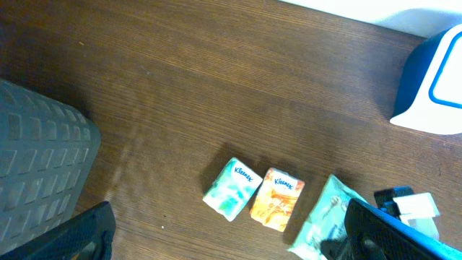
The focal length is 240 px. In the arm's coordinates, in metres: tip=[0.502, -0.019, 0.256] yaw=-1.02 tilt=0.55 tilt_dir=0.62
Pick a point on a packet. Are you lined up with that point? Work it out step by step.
Packet: pixel (236, 183)
Spot straight below the gripper: (238, 170)
Gap right in the image ≈ -0.002 m
Gap up in the image ≈ -0.018 m
Image right, in the arm's axes = (cos(yaw), sin(yaw)) = (cos(-1.02), sin(-1.02)) = (0.523, -0.852)
Image up, in the arm's axes = (-sin(yaw), cos(yaw)) = (0.852, 0.523)
Move = gap right × image right + gap up × image up = -0.002 × (0.523, -0.852) + (-0.018) × (0.852, 0.523) = (-0.016, -0.008) m
Target = tip + move = (0.502, -0.019) + (-0.016, -0.008) = (0.486, -0.027) m
Distance to move = √((-0.016)² + (-0.008)²) = 0.018 m
Lined up (within 0.02 m)? 0.018 < 0.02, so yes
